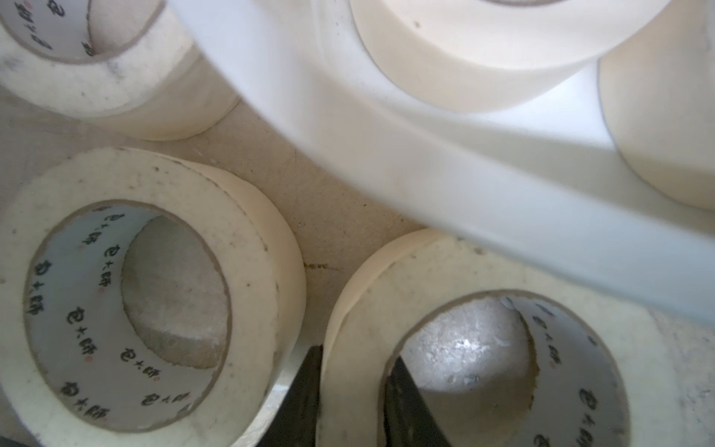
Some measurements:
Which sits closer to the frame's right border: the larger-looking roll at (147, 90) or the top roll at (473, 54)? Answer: the top roll
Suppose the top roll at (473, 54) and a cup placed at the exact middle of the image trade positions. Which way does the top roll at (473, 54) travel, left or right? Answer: left
